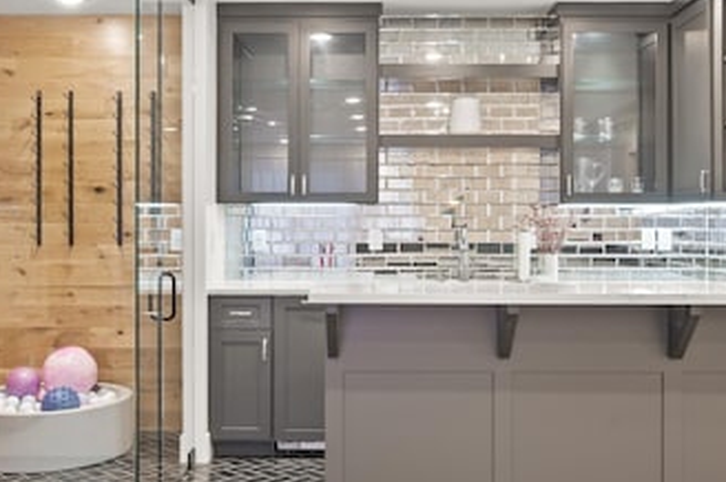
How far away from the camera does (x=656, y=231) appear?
5.66 metres

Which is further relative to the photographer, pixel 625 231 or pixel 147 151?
pixel 625 231

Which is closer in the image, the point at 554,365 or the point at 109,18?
the point at 554,365

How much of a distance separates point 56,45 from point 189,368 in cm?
182

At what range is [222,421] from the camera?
5.07 meters

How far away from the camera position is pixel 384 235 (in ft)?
18.6

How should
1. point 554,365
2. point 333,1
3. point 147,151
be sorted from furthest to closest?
point 333,1, point 147,151, point 554,365

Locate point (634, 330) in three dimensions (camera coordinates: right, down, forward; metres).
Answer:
(0.92, 0.30, 3.11)

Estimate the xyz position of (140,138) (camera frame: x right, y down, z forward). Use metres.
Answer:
(-1.04, -0.48, 4.29)

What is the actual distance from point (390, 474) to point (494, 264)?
265cm

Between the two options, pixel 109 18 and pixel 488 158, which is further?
pixel 488 158

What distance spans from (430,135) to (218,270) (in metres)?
1.47

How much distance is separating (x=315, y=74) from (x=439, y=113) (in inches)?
31.6

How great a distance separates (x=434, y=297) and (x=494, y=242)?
272 centimetres

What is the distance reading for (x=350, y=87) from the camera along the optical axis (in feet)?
17.4

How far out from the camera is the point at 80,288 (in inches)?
190

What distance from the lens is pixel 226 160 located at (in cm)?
523

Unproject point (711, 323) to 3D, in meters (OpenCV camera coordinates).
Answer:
(1.18, 0.28, 3.10)

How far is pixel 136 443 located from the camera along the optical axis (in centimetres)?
416

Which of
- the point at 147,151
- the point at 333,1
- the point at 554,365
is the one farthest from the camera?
the point at 333,1

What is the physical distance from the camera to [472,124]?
5.43 m

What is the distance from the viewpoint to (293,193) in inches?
208

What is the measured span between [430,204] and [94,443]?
2402 millimetres
